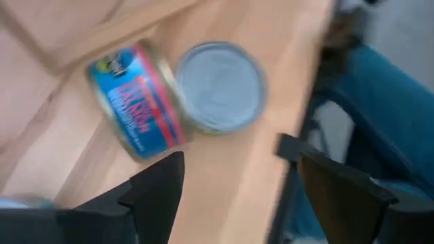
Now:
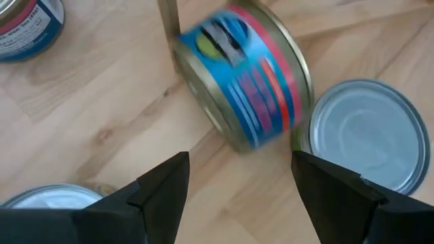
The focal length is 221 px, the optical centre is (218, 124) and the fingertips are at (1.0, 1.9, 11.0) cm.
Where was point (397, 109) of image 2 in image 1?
[235, 56]
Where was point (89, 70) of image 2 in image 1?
out of view
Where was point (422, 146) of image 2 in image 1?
[255, 77]
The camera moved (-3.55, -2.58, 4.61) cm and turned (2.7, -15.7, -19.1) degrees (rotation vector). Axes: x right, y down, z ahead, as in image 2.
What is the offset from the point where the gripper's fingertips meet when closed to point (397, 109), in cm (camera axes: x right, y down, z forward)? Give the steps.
Match in image 1: (235, 56)
Lens distortion: small
Corrected for the turn = (235, 56) rotated by (-2.7, 15.7, 19.1) degrees = (319, 83)
Shift in x = 319 - 397 = -78 px
Pixels from centre = 319 - 218 = 101 px
Depth = (focal length · move right - pixels from centre · move ahead) / shift = (221 · (-3.55) - 101 · 4.61) / (-78) = (-784.55 - 465.61) / (-78) = -1250.16 / (-78) = 16.0 cm
Right of the camera ≈ 13.2 cm
Down from the camera ≈ -1.1 cm
Offset = (right, down, depth) - fingertips = (13.2, -1.1, 16.0) - (1.0, 1.9, 11.0) = (12.2, -3.0, 5.0) cm
Between the fingers? no
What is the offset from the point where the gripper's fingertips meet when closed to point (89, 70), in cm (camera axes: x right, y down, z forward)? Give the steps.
Match in image 1: out of view, so can't triangulate
Estimated depth ≈ 17.4 cm
Right of the camera ≈ -10.3 cm
Down from the camera ≈ -4.3 cm
Offset = (right, down, depth) - fingertips = (-10.3, -4.3, 17.4) - (1.0, 1.9, 11.0) = (-11.3, -6.2, 6.4) cm
Between the fingers? no
